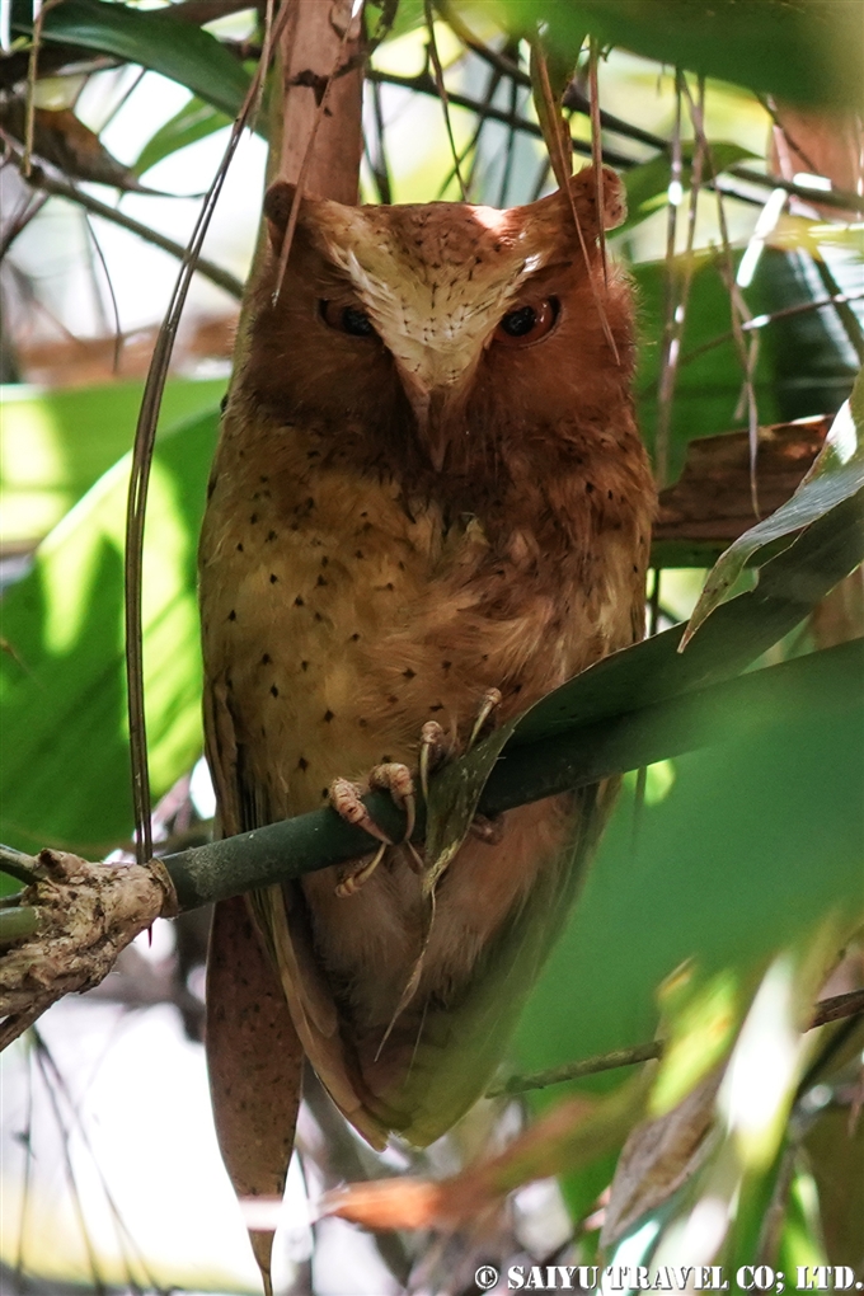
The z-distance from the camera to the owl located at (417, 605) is 36.2 centimetres.
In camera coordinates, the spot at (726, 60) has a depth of 30.7 centimetres.
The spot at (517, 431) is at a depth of 36.9 centimetres.
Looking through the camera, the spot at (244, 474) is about 37.6 centimetres away.
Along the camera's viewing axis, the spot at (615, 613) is 37.2 centimetres out.
